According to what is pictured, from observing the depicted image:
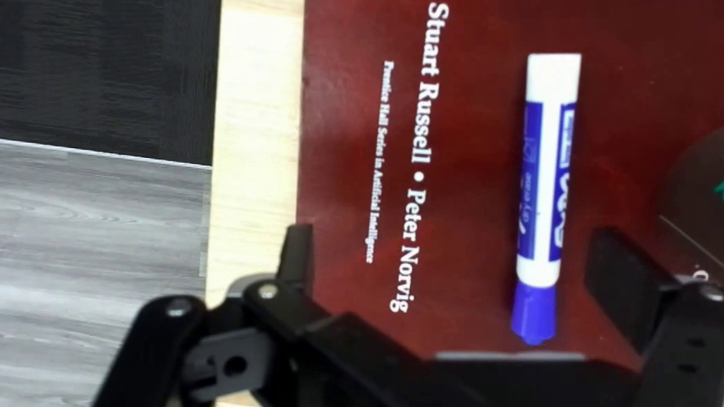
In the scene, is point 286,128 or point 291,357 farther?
point 286,128

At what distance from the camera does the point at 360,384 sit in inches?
3.22

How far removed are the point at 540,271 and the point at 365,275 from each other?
2.98 inches

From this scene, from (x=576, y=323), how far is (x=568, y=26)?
13.2cm

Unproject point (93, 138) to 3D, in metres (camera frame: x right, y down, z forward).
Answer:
(-0.608, -0.147, 1.138)

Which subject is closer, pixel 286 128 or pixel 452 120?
pixel 452 120

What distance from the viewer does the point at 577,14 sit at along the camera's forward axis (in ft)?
0.644

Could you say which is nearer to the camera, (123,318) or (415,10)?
(415,10)

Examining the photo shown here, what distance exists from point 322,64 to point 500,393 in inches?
5.99

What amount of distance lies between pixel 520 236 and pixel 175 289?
1.169 metres

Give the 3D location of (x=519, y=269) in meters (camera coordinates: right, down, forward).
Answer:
(0.067, 0.028, 0.220)

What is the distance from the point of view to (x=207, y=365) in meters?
0.111

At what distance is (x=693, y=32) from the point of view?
0.197 meters

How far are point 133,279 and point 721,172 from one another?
127.2 centimetres

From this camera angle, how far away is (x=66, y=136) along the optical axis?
113.7 centimetres

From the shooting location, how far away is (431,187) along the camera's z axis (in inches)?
8.64

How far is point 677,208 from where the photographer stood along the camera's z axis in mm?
202

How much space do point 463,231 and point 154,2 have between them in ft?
3.486

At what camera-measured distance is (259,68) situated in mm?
240

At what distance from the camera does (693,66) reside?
0.660 ft

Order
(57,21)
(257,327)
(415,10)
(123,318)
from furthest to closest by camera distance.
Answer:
(123,318), (57,21), (415,10), (257,327)

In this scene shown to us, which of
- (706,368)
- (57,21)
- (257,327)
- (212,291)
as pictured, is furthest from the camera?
(57,21)

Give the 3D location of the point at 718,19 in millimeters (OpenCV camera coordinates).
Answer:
(137, -71, 196)
